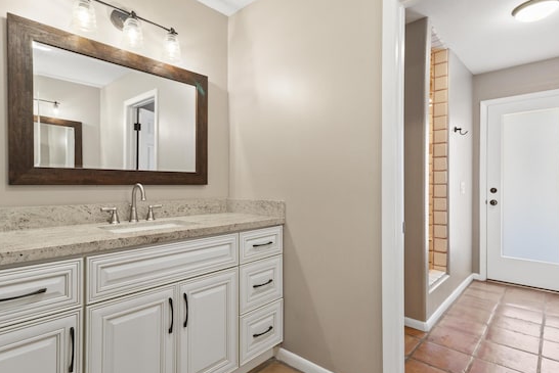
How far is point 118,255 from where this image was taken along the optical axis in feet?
3.87

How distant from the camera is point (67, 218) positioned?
60.1 inches

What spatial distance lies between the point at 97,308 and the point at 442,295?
106 inches

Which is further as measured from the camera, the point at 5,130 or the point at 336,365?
the point at 336,365

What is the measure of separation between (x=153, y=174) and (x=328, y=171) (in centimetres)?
110

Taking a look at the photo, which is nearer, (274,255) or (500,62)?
(274,255)

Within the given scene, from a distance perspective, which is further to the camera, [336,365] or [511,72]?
[511,72]

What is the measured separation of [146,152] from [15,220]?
2.47ft

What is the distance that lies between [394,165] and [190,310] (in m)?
1.21

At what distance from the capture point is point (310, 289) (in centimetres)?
184

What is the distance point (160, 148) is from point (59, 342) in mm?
1231

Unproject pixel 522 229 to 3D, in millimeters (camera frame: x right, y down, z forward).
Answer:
(2660, 476, 3419)

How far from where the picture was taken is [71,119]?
1583mm

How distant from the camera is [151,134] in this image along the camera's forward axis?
1.92 metres

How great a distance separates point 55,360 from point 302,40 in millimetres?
1958

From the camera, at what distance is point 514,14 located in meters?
2.36

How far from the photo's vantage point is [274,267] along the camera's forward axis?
1.90 metres

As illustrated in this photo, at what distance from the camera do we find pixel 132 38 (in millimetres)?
1740

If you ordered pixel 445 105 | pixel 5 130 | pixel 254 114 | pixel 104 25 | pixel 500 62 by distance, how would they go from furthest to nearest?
pixel 500 62, pixel 445 105, pixel 254 114, pixel 104 25, pixel 5 130

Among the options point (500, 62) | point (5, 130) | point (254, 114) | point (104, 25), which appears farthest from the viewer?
point (500, 62)

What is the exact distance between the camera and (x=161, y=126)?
6.49 feet

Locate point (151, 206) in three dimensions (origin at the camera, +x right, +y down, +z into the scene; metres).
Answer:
(-0.80, 0.13, 1.85)

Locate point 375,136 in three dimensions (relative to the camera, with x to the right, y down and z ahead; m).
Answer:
(0.49, -0.25, 1.57)
